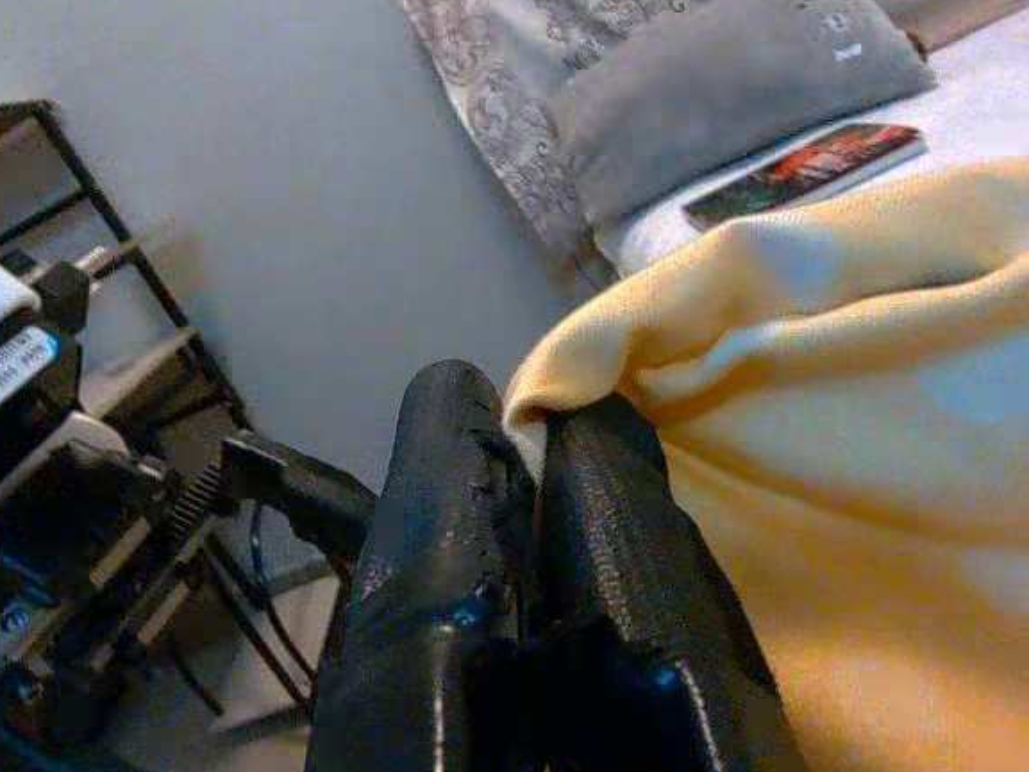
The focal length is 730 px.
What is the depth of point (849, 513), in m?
0.084
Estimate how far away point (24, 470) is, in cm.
17.3
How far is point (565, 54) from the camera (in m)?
1.017
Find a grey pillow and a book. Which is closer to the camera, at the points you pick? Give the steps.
Grey pillow: pixel (795, 50), depth ≈ 83.8 cm
Book: pixel (856, 151), depth ≈ 75.3 cm
Compare the depths: 75.3 < 83.8
Closer to the camera: book
